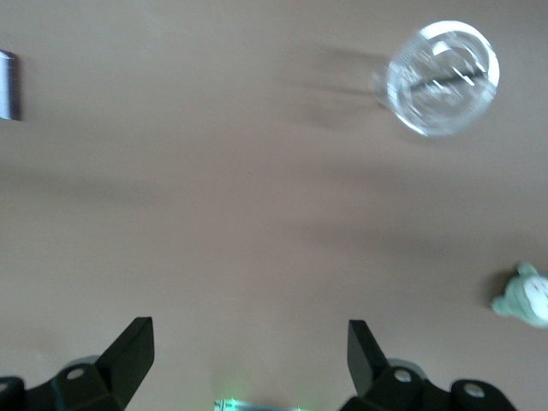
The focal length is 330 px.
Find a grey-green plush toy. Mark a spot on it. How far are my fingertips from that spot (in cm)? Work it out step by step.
Where the fingertips would meet: at (254, 327), depth ≈ 16.4 cm
Grey-green plush toy: at (524, 295), depth ≈ 49.6 cm
Forward = object depth - fingertip depth = 49.6 - 16.4 = 33.2 cm
Right of the fingertips ≈ 38.6 cm
Down from the fingertips ≈ 7.5 cm
Distance = sqrt(forward^2 + right^2 + down^2) = sqrt(33.2^2 + 38.6^2 + 7.5^2) = 51.5 cm
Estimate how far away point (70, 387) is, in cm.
9.9
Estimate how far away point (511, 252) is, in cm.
53.0
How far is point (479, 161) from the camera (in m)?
0.478
